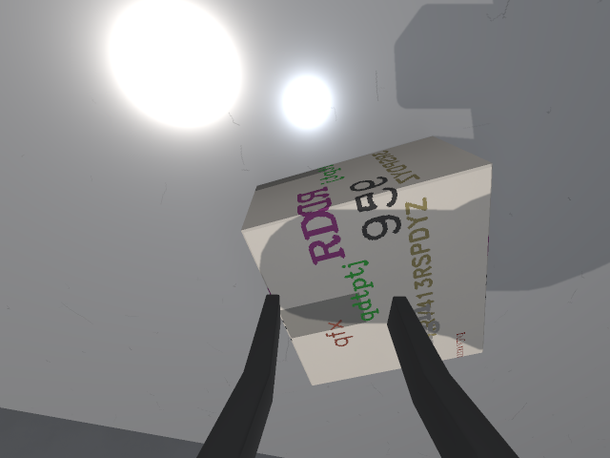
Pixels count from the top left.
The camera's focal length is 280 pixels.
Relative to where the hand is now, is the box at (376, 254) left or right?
right
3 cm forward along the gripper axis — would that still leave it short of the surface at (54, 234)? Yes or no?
Yes
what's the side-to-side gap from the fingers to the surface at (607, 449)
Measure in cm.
right by 32.2
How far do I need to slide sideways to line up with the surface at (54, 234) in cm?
left by 15.1
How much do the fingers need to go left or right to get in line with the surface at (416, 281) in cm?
right by 3.7
